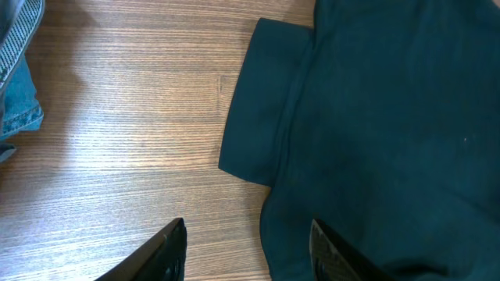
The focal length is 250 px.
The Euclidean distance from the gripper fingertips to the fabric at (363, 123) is 0.249 m.
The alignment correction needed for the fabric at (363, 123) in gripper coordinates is 0.134 m right and 0.040 m down.
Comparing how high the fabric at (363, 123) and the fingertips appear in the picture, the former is higher.
